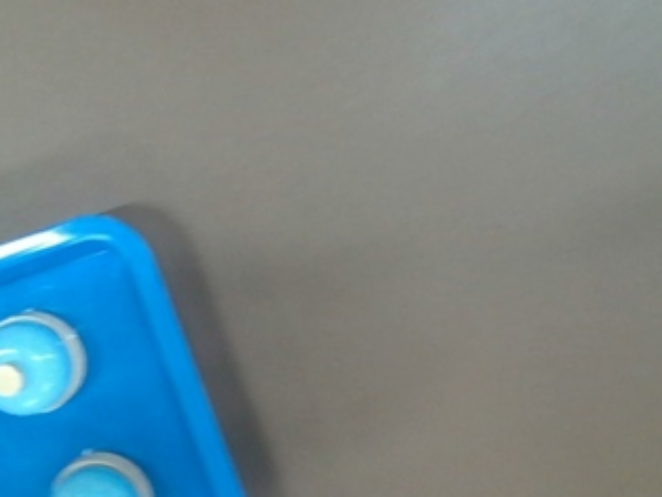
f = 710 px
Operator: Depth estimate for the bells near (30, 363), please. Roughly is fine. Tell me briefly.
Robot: Roughly 16 in.
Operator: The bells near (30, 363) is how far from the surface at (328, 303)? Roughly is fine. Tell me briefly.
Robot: I'd say 7 in.
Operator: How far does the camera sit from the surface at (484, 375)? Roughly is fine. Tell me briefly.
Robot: Around 17 in.
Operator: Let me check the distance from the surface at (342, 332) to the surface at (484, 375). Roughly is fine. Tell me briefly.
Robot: The distance is about 4 in.
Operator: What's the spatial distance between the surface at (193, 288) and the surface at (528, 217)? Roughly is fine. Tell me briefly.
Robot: Around 8 in, point to point.
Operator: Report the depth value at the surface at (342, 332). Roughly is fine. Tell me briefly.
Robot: Close to 17 in.
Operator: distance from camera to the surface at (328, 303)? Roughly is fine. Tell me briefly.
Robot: It's about 17 in away.
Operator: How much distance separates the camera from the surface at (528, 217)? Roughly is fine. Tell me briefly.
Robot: Somewhere near 16 in.
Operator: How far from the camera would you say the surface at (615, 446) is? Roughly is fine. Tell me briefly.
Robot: 17 in from the camera.
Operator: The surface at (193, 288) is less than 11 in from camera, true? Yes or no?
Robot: no
